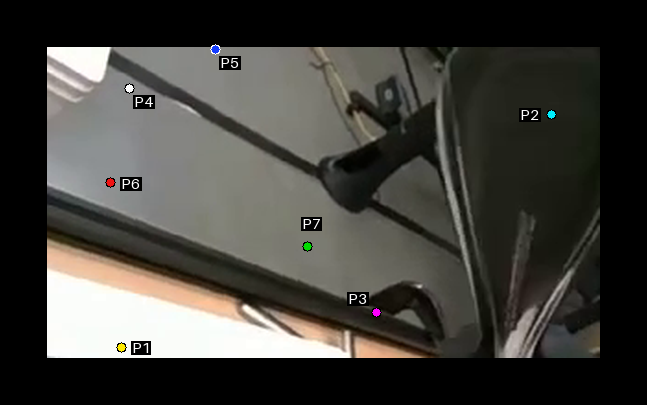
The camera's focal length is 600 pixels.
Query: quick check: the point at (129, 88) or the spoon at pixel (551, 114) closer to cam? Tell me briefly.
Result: The nearer one is the spoon at pixel (551, 114).
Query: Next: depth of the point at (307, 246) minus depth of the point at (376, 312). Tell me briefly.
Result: Around 160 centimetres deeper.
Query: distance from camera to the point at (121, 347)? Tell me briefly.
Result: It's about 34 centimetres away.
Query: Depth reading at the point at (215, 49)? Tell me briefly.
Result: Maybe 239 centimetres.
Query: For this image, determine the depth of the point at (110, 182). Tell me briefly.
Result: Approximately 164 centimetres.
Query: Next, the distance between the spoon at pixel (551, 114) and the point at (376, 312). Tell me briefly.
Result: About 46 centimetres apart.
